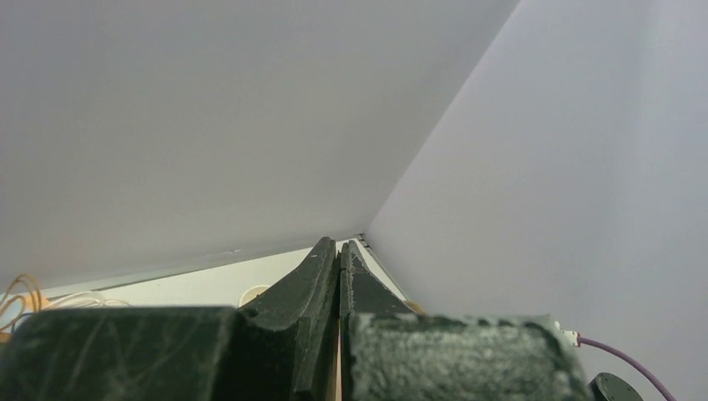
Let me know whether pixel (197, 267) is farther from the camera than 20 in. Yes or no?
Yes.
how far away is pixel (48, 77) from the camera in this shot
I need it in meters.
Around 0.431 m.
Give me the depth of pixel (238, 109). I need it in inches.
Around 24.3 in.
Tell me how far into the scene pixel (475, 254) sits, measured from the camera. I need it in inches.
Around 38.3 in.
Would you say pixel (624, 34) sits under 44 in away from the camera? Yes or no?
Yes.
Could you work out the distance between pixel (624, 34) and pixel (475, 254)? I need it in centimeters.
Around 58.1 cm.
